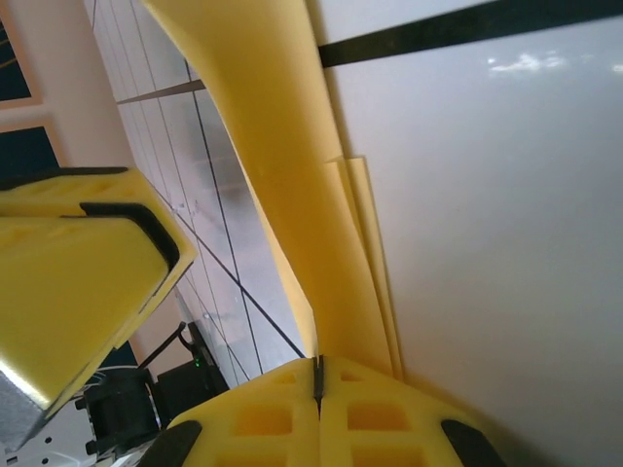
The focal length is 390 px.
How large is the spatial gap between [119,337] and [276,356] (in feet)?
0.352

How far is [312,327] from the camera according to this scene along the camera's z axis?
0.330 ft

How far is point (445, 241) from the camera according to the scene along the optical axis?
0.201 feet

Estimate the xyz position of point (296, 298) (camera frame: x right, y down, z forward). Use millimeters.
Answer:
(-4, 17, 109)

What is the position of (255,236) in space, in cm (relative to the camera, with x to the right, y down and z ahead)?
(-2.2, 0.0, 15.3)

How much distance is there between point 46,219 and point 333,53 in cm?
7.3

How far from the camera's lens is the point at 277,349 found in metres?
0.177

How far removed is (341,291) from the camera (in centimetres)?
9.1

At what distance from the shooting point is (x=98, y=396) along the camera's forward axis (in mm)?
419

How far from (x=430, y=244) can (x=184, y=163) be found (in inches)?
8.04

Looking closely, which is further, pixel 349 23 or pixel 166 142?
pixel 166 142

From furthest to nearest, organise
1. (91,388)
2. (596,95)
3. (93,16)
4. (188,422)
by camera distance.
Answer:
(93,16), (91,388), (188,422), (596,95)

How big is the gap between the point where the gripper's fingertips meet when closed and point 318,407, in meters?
0.026

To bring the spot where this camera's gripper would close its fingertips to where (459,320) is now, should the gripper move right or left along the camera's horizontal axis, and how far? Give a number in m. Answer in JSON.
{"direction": "right", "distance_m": 0.023}

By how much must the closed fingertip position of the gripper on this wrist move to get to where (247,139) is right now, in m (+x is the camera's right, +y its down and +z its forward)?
(-0.018, -0.058, 0.001)

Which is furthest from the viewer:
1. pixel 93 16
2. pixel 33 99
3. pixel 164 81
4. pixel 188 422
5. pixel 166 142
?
pixel 33 99

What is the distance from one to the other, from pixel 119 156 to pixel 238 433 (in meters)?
0.670

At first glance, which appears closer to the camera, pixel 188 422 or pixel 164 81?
pixel 188 422

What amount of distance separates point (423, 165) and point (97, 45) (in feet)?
2.117

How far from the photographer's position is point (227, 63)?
0.088 meters

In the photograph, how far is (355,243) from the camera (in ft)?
0.270

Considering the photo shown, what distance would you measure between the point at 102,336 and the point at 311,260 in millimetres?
49

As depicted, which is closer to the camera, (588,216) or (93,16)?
(588,216)

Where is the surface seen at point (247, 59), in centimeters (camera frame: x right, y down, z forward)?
(-1.4, -4.0, 8.5)

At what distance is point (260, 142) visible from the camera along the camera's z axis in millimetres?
92

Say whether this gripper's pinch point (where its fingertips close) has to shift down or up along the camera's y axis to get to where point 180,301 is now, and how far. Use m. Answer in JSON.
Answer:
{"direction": "down", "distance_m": 0.076}

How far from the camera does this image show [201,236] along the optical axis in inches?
10.69
